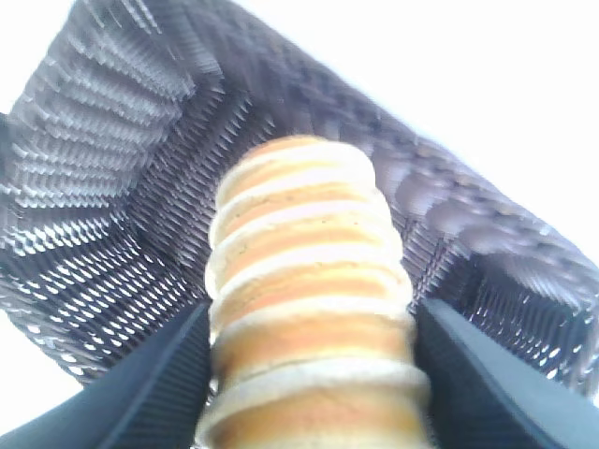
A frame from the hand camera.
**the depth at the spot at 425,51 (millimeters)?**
310 millimeters

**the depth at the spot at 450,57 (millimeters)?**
309 millimeters

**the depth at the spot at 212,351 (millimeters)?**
114 millimeters

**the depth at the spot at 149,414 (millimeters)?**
79 millimeters

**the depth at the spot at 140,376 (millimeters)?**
83 millimeters

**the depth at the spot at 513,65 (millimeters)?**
306 millimeters

